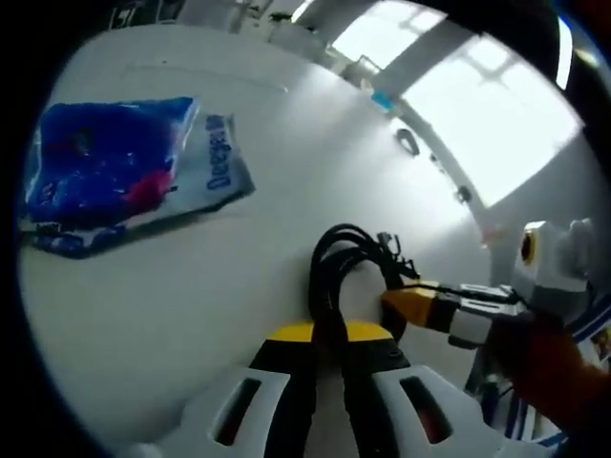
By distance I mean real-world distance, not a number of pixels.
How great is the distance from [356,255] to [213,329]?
0.118 metres

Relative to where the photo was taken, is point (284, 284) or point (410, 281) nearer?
point (284, 284)

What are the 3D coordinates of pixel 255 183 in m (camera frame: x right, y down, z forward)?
(-0.057, -0.042, 0.155)

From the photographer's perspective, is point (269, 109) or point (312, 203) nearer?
point (312, 203)

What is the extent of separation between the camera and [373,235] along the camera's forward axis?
0.730ft

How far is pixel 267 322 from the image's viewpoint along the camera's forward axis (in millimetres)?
109

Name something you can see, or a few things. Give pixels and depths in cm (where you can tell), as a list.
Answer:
- white table [191,305]: 8.6 cm
- coiled black cable [347,262]

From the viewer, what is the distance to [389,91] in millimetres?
2110

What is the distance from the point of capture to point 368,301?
16.5cm

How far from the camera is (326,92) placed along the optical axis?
1.488 feet

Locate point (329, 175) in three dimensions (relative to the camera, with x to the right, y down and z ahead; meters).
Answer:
(0.005, -0.069, 0.229)

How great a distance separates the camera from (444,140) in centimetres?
175.7

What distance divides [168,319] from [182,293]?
0.68 inches

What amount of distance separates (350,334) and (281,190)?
12.8 cm

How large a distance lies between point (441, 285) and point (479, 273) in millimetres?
544

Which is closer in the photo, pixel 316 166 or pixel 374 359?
pixel 374 359

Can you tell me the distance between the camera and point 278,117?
0.231 meters

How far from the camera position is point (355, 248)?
0.535ft
